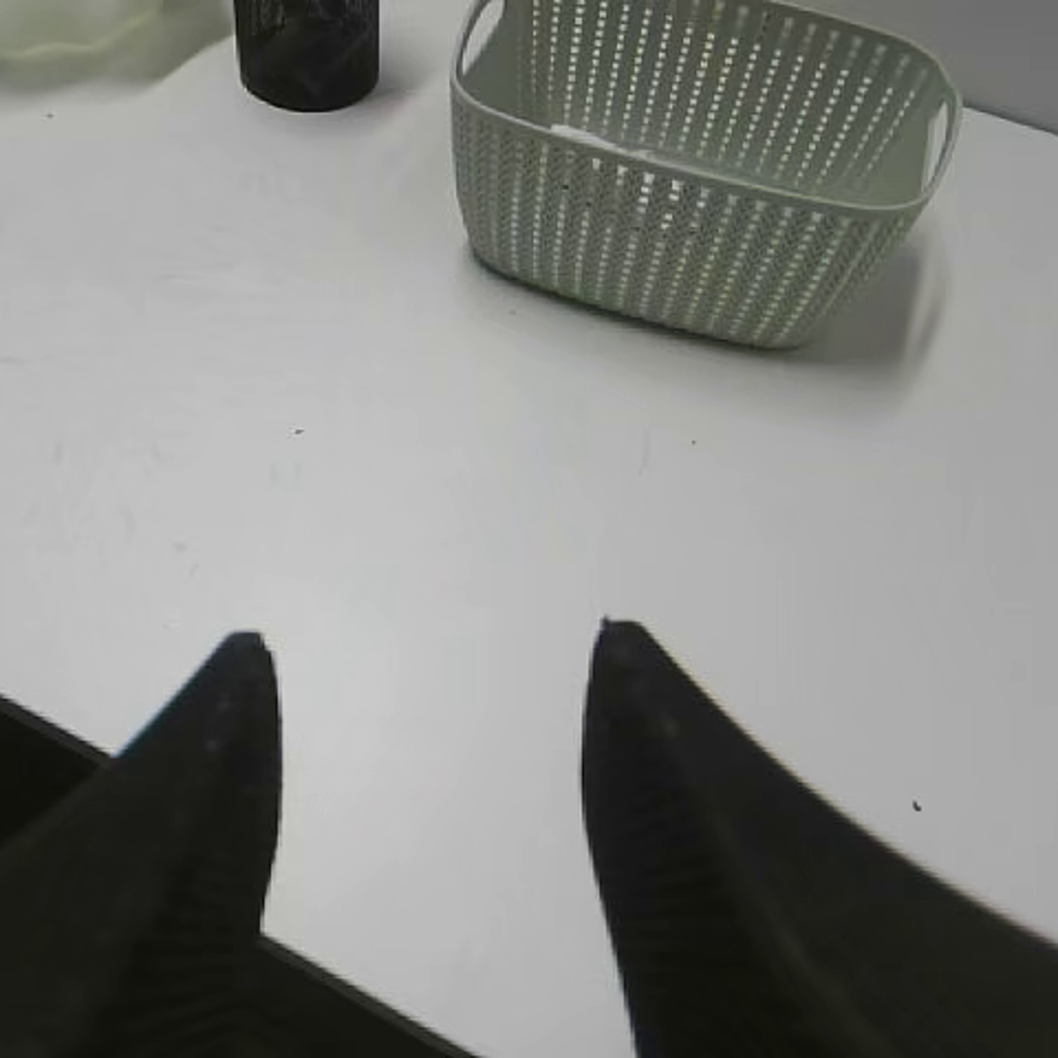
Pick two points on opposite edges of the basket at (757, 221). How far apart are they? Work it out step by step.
Actual size: about 18.9 cm
Edge pixels: (453, 96), (917, 212)
Size in the image = sqrt((917 - 453)^2 + (212 - 96)^2) = 478 px
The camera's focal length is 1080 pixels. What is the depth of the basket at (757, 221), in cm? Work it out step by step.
Distance from the camera = focal length * actual size / size in the image = 1080 * 18.9 / 478 = 42.7 cm
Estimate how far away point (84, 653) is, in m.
0.377
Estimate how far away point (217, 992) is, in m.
0.091
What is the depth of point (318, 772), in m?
0.355
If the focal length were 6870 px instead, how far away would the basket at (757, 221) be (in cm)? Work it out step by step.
Distance from the camera = focal length * actual size / size in the image = 6870 * 18.9 / 478 = 271.6 cm
